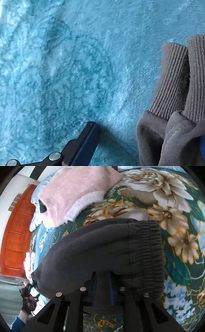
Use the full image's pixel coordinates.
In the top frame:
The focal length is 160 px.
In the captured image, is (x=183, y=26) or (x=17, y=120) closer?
(x=17, y=120)

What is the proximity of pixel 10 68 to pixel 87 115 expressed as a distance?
0.068 metres

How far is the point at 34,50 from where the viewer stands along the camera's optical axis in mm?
111

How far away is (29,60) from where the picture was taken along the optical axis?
110 mm

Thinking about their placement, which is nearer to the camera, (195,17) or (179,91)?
(179,91)

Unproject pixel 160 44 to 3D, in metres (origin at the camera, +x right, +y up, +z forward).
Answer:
(0.048, 0.033, 0.125)

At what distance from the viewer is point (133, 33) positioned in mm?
122

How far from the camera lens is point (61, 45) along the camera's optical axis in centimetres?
11.4

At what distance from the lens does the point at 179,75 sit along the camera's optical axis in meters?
0.099

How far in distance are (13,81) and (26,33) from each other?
0.118 feet

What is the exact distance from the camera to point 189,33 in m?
0.131

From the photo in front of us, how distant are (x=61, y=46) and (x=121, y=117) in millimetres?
68

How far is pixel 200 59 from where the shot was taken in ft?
0.282

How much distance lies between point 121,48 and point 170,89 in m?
0.048

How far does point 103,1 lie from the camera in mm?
121

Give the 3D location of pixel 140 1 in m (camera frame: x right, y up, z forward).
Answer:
(0.030, 0.072, 0.126)
